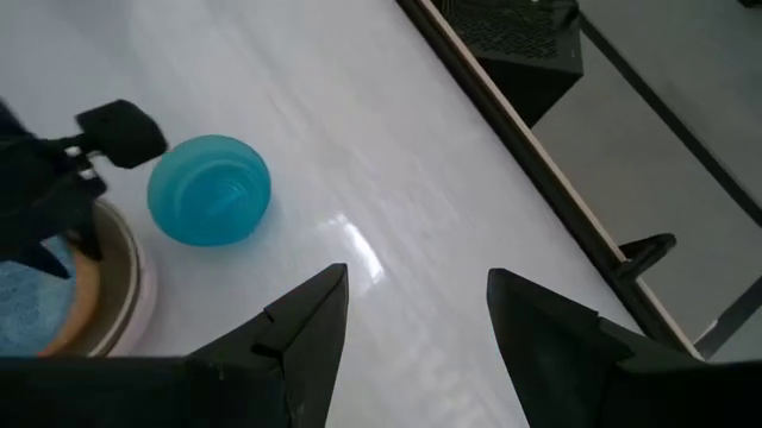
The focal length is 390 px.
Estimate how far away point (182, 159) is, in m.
0.41
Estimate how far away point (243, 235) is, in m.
0.41
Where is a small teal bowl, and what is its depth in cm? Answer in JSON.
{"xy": [211, 188], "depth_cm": 42.1}
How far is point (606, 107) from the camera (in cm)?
140.3
